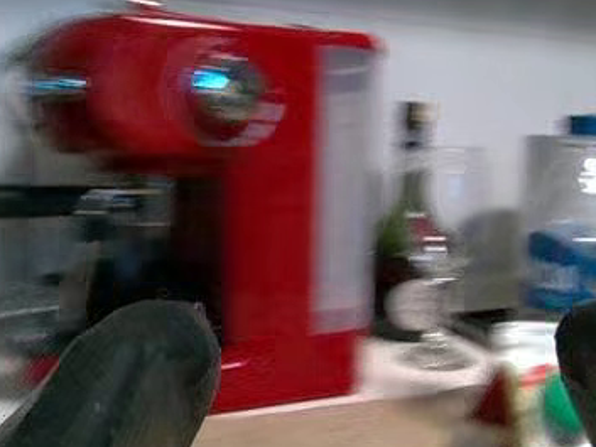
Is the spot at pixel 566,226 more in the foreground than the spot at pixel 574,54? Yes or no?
Yes.
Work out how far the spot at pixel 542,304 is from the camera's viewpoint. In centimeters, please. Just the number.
38.9
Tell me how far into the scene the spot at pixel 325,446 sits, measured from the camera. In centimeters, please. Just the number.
43.3
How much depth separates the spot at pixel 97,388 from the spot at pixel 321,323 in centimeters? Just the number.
44.4
